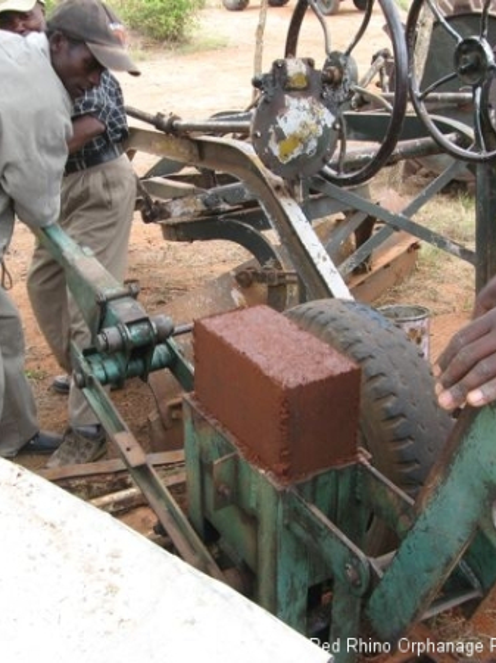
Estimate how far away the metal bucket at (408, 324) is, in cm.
356.4
